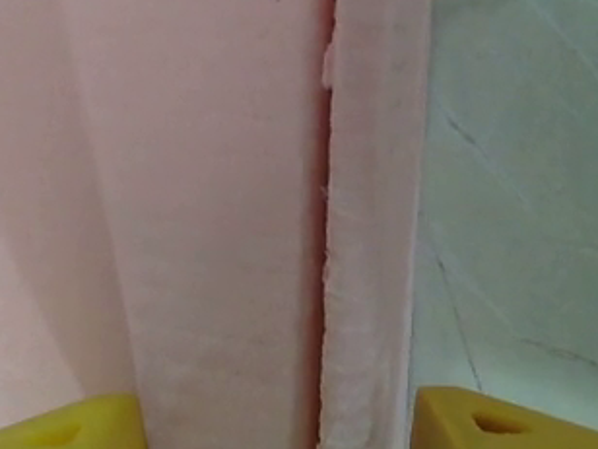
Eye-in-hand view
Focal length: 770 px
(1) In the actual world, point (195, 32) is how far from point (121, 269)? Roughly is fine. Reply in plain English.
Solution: As the crow flies, point (195, 32) to point (121, 269) is 1 inch.
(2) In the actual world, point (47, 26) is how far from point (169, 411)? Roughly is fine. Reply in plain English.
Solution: As the crow flies, point (47, 26) to point (169, 411) is 2 inches.
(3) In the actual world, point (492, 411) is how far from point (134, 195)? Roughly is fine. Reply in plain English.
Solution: As the crow flies, point (492, 411) to point (134, 195) is 2 inches.
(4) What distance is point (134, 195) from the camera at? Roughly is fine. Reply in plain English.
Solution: The camera's distance to point (134, 195) comes out to 3 inches.
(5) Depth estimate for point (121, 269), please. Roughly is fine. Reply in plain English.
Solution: From the lens, point (121, 269) is about 4 inches away.
